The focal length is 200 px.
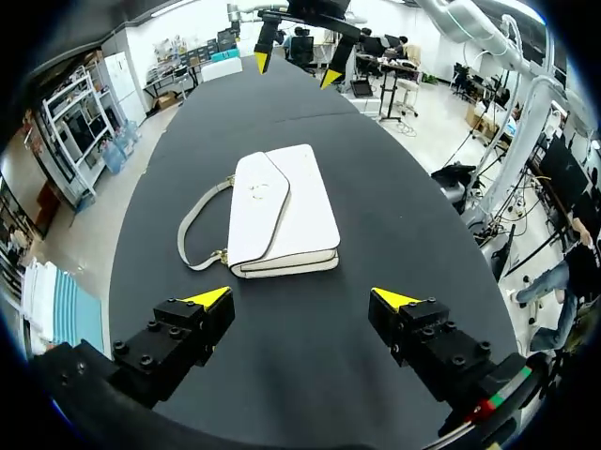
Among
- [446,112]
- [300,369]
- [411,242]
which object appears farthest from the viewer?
[446,112]

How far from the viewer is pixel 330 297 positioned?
9.32 inches

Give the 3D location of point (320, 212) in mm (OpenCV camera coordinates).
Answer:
(24, -13, 238)

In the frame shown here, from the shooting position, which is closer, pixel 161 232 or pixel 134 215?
pixel 161 232

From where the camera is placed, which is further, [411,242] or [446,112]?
[446,112]

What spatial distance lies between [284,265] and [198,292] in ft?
0.451

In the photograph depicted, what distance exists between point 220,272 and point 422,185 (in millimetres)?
395

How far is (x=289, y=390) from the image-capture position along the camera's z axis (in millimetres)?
170

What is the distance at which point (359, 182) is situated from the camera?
350 millimetres

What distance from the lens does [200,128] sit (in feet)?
1.770

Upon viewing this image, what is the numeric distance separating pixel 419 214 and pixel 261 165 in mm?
277

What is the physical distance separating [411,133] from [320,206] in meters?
2.356

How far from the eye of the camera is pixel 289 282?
0.252 m

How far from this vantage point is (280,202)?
249 millimetres

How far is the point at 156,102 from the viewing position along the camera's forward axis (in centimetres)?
332.4

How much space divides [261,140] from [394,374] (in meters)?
0.524

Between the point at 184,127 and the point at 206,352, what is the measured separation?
743 mm

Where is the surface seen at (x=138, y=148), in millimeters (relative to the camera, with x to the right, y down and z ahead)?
(-2725, -1257, 2341)

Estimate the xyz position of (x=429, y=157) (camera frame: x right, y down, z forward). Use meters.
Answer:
(1.336, -0.684, 1.659)

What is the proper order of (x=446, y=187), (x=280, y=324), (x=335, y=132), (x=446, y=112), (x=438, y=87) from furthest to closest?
(x=438, y=87) > (x=446, y=112) > (x=446, y=187) > (x=335, y=132) > (x=280, y=324)

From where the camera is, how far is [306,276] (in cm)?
25.5

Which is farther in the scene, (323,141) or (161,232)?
(323,141)

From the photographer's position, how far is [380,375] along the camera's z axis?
17.1cm
